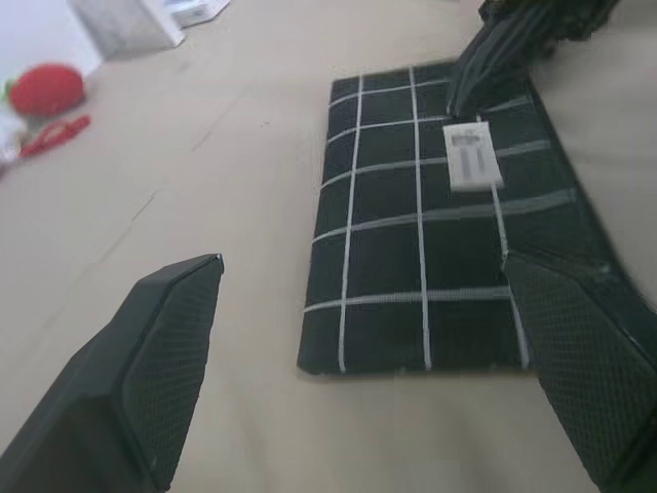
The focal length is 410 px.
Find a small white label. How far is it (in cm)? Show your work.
Location: (470, 153)
Edges: (448, 160), (495, 154)
Apparent size = √((495 − 448)² + (160 − 154)²) = 47 px
True size ≈ 2.3 cm
Distance = focal length × true size / apparent size = 410 × 2.3 / 47 = 20.1 cm
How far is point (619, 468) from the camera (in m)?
0.06
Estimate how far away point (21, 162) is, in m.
0.48
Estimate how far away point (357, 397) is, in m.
0.16
